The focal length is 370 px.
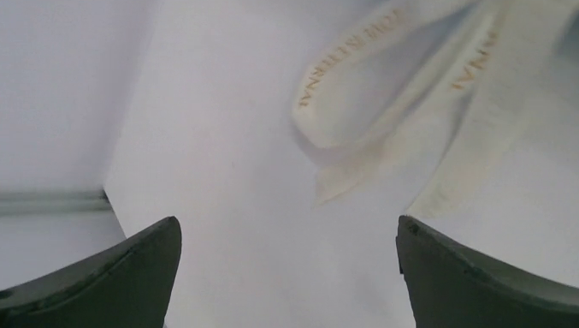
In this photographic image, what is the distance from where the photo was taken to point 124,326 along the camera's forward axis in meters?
0.097

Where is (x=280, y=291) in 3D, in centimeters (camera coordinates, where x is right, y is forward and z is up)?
(-0.8, 31.9, -11.3)

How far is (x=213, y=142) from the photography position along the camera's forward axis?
1.291 feet

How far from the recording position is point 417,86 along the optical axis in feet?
0.793

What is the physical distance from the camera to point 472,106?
218 millimetres

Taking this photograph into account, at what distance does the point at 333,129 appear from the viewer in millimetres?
286

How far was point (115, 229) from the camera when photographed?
0.643 meters

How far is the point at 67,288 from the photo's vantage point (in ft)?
0.255

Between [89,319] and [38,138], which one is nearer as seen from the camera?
[89,319]

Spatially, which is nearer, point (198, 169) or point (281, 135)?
point (281, 135)

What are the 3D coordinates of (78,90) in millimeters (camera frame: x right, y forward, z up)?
(-291, 510, 101)

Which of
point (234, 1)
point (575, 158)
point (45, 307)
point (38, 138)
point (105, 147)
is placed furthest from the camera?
point (105, 147)

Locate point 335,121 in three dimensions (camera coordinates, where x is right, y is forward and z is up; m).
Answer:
(0.036, 0.286, 0.033)

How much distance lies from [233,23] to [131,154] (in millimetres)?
261

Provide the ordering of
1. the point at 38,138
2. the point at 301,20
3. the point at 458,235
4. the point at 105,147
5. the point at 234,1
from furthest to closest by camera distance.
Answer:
the point at 105,147
the point at 38,138
the point at 234,1
the point at 301,20
the point at 458,235

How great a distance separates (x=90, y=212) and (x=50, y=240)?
82 mm

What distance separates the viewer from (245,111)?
1.175 ft

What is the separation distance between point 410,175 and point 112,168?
1.599ft

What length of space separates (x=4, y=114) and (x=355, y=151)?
468mm

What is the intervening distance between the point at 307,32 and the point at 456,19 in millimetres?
121

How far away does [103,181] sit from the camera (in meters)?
0.622

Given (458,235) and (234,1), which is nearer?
(458,235)

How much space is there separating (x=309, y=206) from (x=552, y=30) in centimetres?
19.3
